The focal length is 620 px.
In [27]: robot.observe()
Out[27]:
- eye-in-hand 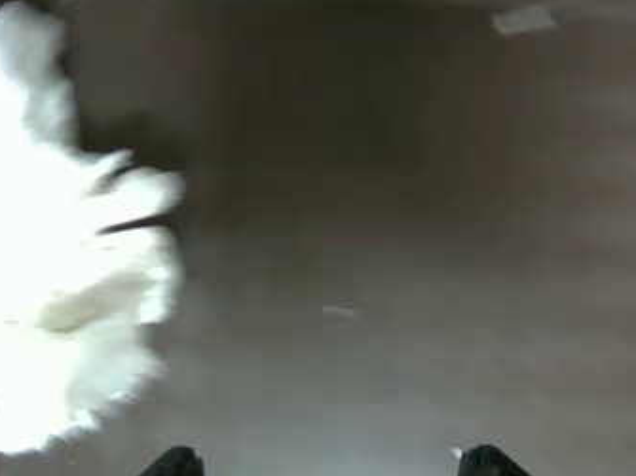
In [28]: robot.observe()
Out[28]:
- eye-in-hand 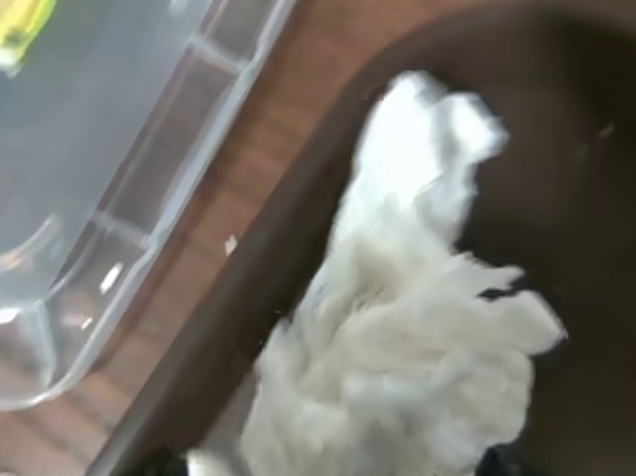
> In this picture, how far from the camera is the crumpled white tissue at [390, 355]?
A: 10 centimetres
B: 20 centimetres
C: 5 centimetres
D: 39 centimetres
A
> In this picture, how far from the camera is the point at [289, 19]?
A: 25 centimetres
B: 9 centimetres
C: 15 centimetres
C
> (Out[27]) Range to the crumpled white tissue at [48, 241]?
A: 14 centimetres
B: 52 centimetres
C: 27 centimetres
A
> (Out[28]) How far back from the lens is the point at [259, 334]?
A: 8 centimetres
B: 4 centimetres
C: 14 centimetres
C
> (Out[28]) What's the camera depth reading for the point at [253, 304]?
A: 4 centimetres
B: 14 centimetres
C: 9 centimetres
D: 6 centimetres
B
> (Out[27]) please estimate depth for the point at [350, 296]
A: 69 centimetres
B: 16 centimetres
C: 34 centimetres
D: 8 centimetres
B
